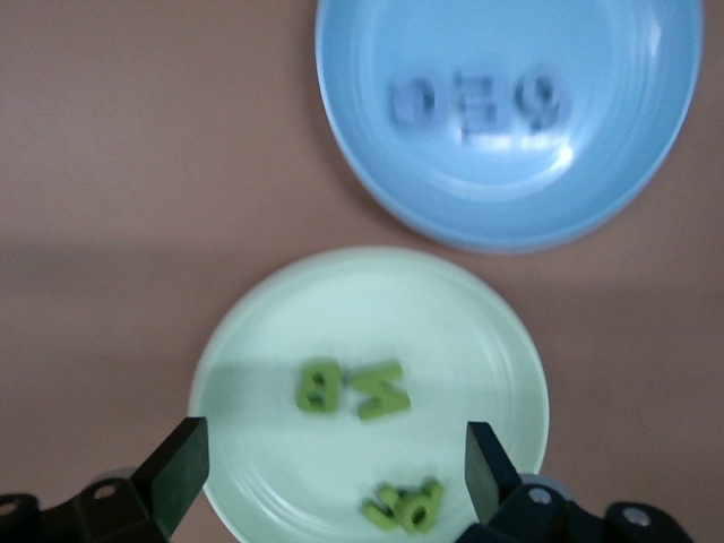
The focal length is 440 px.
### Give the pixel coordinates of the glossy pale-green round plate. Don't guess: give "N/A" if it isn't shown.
(474, 328)

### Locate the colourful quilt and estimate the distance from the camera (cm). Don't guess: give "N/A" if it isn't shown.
N/A

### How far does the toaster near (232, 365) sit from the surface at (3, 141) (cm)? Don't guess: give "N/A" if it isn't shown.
N/A

